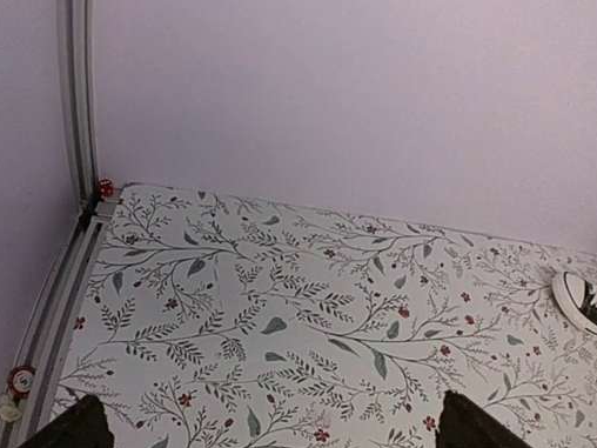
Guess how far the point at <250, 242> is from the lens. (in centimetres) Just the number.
52.2
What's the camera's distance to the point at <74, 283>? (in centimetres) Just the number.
42.5
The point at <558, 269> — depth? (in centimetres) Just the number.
65.5
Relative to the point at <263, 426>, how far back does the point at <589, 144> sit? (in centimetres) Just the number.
18.4
